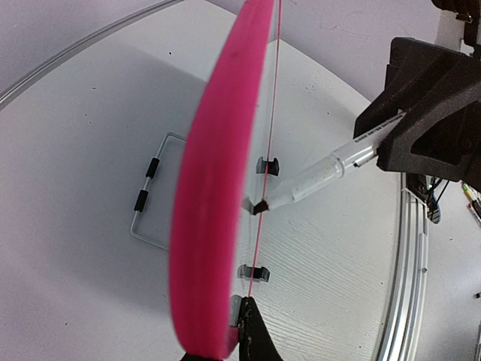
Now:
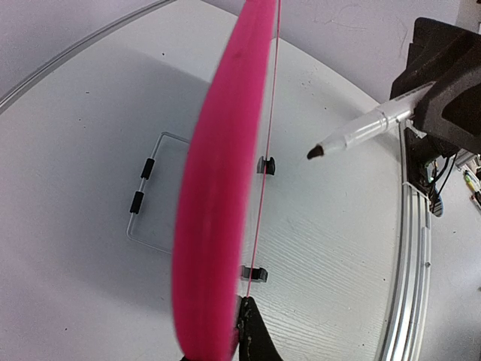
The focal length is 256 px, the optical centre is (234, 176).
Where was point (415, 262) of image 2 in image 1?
[412, 268]
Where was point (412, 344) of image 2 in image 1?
[407, 347]
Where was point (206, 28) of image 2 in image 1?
[212, 30]
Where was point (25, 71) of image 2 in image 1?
[31, 65]
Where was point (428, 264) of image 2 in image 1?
[424, 269]
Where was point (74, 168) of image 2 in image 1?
[78, 163]
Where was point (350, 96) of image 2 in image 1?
[352, 102]
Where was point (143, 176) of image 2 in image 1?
[147, 175]
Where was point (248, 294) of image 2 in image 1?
[249, 294]
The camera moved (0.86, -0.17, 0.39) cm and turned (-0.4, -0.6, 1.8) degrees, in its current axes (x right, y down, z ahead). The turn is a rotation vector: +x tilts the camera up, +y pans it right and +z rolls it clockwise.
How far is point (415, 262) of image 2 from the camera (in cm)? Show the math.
In image 1: (412, 268)
Lens distortion: too large to triangulate
Depth by eye ≈ 37.6 cm
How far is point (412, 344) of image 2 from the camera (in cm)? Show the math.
In image 1: (407, 347)
Lens distortion: too large to triangulate
Depth by eye ≈ 29.3 cm
